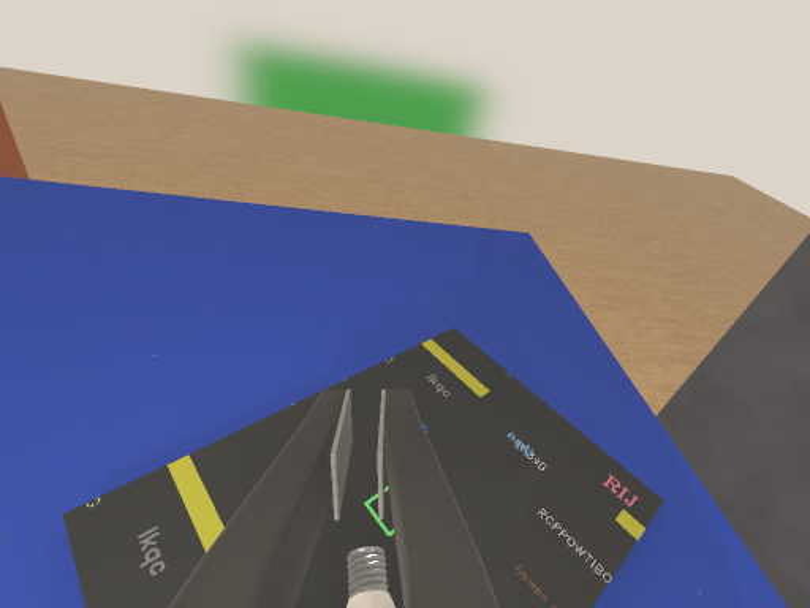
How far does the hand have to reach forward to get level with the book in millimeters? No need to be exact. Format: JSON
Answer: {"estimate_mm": 21}
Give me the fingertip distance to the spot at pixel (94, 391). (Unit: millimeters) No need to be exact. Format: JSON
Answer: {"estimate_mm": 126}
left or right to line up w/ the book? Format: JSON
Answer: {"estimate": "right"}
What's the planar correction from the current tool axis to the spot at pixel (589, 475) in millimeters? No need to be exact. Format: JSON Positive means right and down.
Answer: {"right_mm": 93, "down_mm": 40}
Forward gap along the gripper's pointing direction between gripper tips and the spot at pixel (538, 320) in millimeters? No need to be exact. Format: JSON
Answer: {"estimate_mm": 132}
